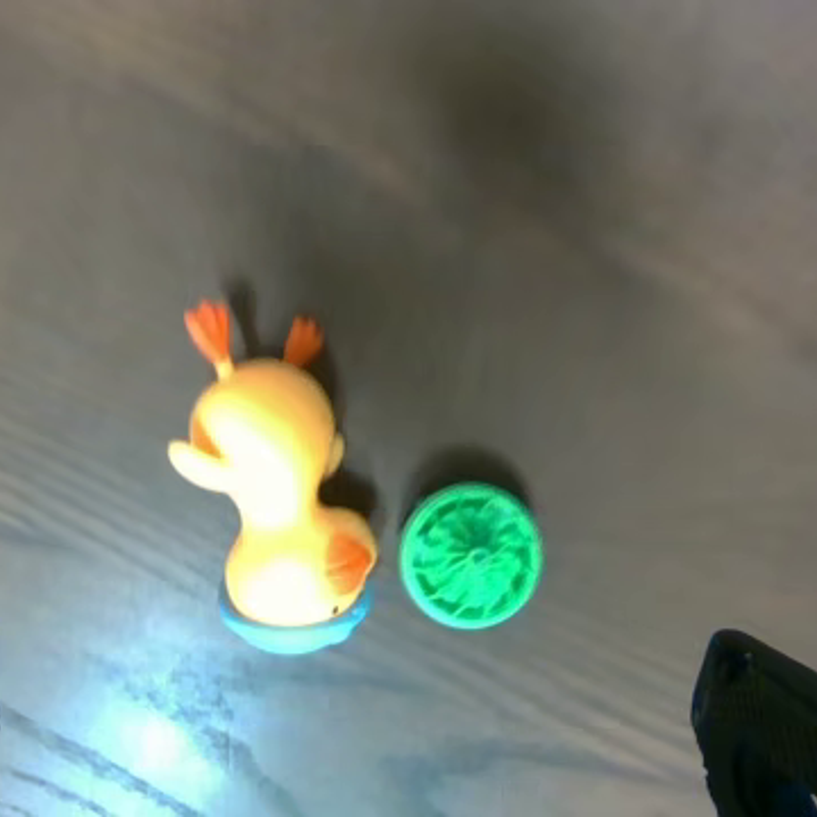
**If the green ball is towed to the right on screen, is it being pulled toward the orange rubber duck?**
no

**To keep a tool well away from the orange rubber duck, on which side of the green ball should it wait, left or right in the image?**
right

